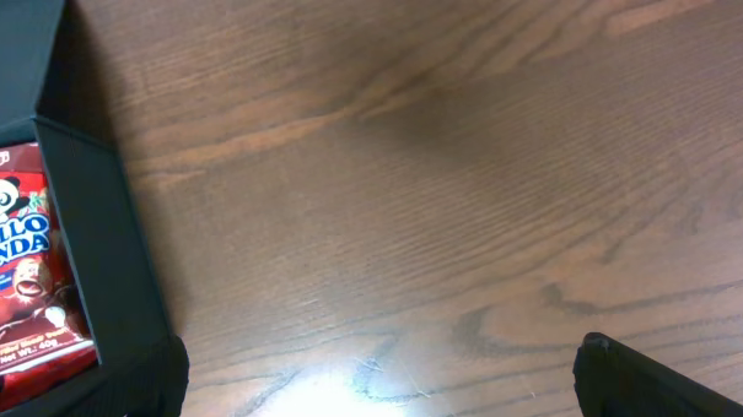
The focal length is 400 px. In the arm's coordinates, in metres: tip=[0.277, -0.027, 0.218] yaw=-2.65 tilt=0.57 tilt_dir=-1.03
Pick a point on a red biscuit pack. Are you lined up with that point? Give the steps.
Red biscuit pack: at (37, 332)
Going straight down, the gripper lands at: (389, 302)
Offset right in the image ≈ -0.215 m
Offset up in the image ≈ -0.015 m
Image right, in the arm's axes = (cos(yaw), sin(yaw)) = (cos(-2.65), sin(-2.65)) = (-0.882, -0.472)
Image up, in the arm's axes = (-sin(yaw), cos(yaw)) = (0.472, -0.882)
Move = offset right · image right + offset up · image up = -0.215 · (-0.882, -0.472) + (-0.015) · (0.472, -0.882) = (0.183, 0.115) m
New position = tip + move = (0.277, -0.027) + (0.183, 0.115) = (0.460, 0.088) m
Distance to move = √(0.183² + 0.115²) = 0.216 m
Lined up (within 0.02 m)? 0.216 ≥ 0.02, so no
